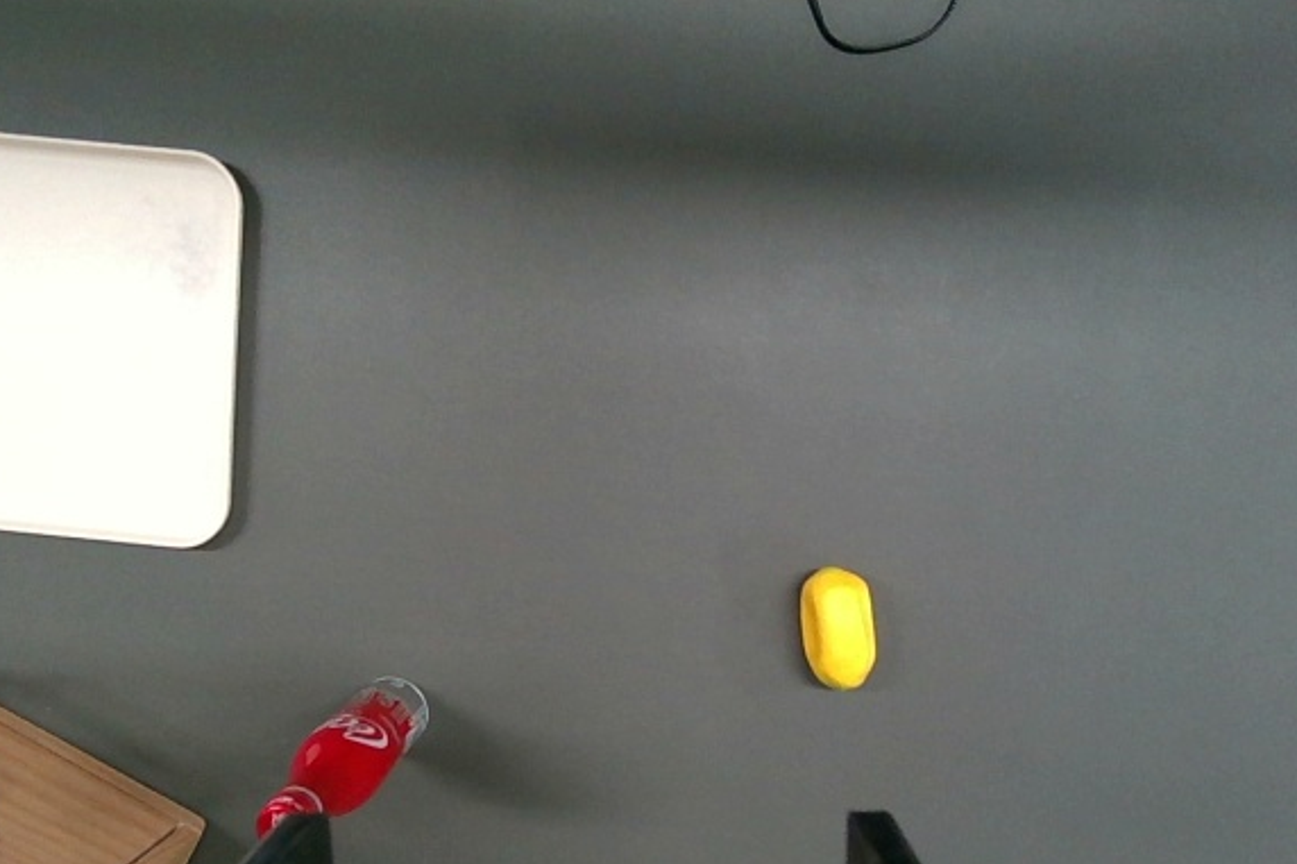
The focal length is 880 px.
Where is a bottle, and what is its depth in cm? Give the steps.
Location: (352, 754)
Opposite edges: (310, 734), (373, 797)
Size in the image = √((373 − 310)² + (797 − 734)²) = 89 px
Physical size ≈ 5.2 cm
Depth = focal length × physical size ÷ size in the image = 880 × 5.2 ÷ 89 = 51.4 cm
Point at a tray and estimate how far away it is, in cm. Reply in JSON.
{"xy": [57, 334], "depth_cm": 59.7}
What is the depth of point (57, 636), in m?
0.623
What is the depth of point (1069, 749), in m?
0.623
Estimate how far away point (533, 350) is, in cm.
59.5
